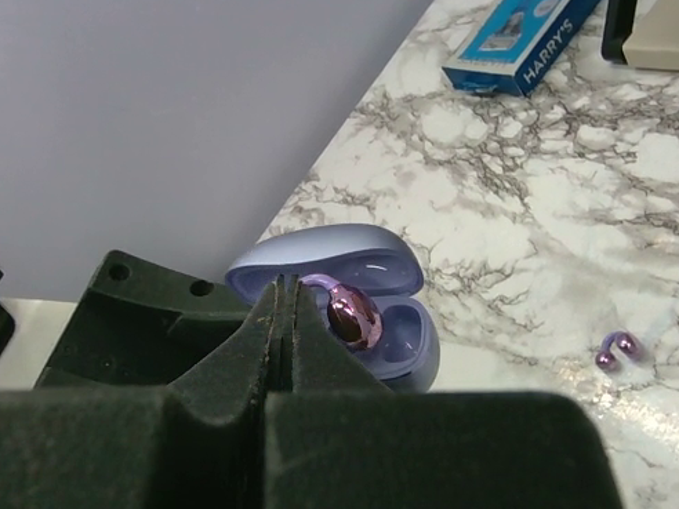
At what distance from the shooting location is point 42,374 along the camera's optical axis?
17.5 cm

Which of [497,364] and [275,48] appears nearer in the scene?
[497,364]

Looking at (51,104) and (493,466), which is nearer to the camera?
(493,466)

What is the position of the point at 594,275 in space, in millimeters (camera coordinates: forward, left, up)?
(412, -189, -15)

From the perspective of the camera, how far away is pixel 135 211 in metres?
0.703

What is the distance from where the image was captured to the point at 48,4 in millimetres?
581

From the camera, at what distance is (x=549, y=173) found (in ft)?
1.600

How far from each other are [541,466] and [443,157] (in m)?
0.582

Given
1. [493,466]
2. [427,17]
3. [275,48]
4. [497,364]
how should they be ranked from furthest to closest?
1. [427,17]
2. [275,48]
3. [497,364]
4. [493,466]

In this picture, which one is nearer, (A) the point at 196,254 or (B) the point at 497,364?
(B) the point at 497,364

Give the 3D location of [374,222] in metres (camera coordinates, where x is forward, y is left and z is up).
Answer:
(0.617, -0.039, 0.036)

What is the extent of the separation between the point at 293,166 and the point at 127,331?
62.1 cm

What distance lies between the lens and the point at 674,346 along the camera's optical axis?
1.158 ft

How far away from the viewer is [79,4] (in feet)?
1.953

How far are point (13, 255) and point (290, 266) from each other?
62.5 cm

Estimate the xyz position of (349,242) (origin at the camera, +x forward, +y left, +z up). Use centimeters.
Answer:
(15.3, -0.3, 0.4)

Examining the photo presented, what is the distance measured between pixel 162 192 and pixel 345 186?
0.807ft

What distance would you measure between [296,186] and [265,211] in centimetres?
5.9

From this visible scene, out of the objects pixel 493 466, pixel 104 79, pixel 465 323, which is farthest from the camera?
pixel 104 79

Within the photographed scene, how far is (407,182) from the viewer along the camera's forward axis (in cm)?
61.4

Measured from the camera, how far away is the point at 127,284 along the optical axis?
201 mm

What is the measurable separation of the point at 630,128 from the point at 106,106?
0.567 metres

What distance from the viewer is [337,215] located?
67.3cm
